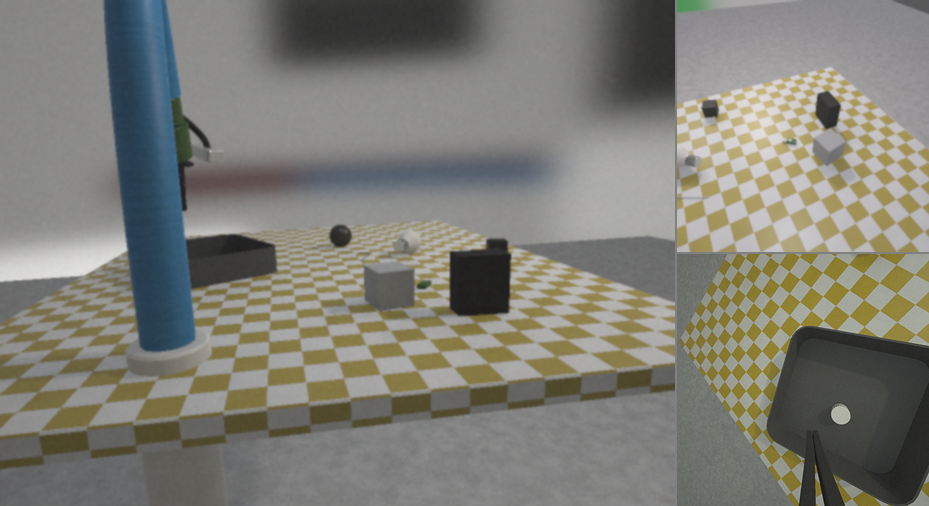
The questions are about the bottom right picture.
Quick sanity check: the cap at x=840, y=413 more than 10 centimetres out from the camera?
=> Yes.
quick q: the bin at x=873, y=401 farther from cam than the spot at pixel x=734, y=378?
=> No.
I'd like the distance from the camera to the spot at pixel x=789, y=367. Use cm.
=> About 21.2 centimetres.
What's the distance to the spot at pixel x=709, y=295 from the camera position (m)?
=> About 0.322 metres.
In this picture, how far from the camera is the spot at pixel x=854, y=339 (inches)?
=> About 6.8 inches.
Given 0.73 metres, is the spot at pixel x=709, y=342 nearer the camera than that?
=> Yes.
